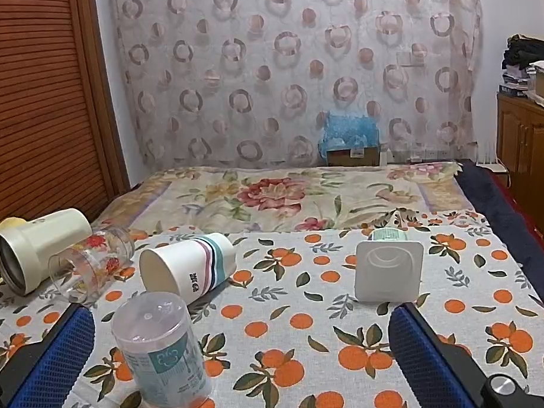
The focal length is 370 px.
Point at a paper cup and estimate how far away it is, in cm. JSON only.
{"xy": [187, 266], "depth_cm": 34.1}
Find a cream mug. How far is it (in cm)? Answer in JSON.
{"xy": [39, 249], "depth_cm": 41.3}
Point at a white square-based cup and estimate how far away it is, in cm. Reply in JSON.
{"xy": [389, 272], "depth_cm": 31.6}
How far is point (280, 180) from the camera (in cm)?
148.2
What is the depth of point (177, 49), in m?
2.154
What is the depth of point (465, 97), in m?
1.805
